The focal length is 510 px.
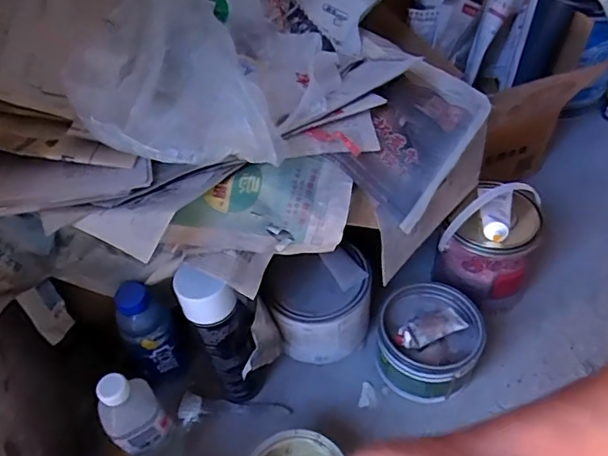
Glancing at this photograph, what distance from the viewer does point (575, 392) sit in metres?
0.33

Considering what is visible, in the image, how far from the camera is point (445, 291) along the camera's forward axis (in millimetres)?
776

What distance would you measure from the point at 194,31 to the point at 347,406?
552 mm

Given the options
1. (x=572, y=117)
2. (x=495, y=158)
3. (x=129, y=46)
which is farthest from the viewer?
(x=572, y=117)

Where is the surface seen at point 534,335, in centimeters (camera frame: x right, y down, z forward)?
(36.9, 17.2, 79.9)

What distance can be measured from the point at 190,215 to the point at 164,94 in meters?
0.12

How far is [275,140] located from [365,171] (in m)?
0.12

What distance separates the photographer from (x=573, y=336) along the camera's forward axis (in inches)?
31.39

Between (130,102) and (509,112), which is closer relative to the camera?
(130,102)

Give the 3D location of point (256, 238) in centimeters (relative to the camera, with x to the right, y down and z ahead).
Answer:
(-5.1, 1.1, 55.6)

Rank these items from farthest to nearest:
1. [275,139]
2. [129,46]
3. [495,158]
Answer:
[495,158] → [129,46] → [275,139]

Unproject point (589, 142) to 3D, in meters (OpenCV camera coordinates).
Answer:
(0.634, -0.190, 1.102)

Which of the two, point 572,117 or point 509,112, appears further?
point 572,117

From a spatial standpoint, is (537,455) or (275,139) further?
(275,139)

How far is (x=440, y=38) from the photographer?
0.94 m

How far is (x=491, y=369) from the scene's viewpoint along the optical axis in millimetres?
770

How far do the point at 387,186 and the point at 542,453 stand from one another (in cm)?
33.2

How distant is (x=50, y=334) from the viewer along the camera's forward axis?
0.68 metres

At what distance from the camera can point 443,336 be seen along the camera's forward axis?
72.7cm

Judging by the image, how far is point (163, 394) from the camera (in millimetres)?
782

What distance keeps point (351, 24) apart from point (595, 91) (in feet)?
2.31

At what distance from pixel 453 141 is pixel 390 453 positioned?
0.45 meters

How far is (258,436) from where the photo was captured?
0.74 meters
